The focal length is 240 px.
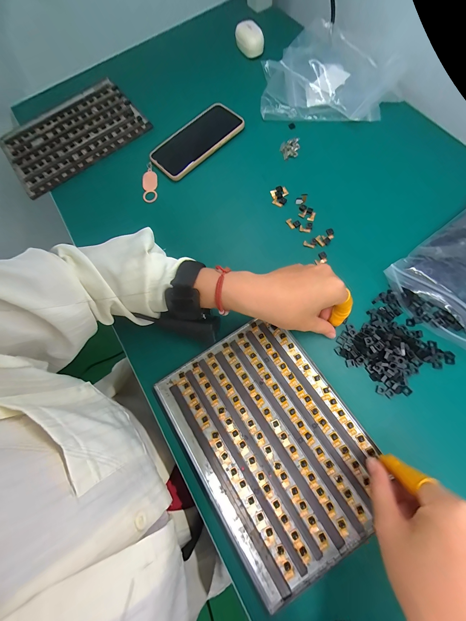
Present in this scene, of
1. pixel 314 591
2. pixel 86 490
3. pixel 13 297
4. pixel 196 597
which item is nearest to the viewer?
pixel 86 490

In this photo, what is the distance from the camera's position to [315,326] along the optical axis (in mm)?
266

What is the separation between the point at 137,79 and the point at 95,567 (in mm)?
621

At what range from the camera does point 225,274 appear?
0.817ft

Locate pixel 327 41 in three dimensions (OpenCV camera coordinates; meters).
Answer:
(0.170, -0.483, 0.428)

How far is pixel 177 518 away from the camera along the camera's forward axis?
28.6cm

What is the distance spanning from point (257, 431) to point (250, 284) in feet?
0.558

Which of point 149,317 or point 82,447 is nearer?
point 82,447

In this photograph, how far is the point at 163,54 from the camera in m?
0.436

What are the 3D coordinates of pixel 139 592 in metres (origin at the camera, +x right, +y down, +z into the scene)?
(-0.061, 0.185, 0.157)

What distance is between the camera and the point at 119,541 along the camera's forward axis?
0.564 feet

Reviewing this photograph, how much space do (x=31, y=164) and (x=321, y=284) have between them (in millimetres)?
536

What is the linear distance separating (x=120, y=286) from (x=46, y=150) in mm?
399

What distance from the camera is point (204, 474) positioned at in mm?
272

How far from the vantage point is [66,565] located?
14.3 centimetres

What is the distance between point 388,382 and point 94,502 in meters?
0.306

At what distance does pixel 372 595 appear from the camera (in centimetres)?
22.1

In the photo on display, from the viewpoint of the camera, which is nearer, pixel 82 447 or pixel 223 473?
pixel 82 447

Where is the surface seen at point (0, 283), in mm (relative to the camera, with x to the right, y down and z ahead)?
(-185, -21, 190)

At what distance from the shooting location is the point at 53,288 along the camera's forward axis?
0.213m

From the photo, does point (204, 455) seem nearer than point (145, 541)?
No

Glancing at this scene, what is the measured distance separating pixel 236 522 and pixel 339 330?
24.6cm

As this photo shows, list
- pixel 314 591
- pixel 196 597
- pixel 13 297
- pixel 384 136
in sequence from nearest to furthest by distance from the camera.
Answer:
pixel 13 297, pixel 314 591, pixel 196 597, pixel 384 136
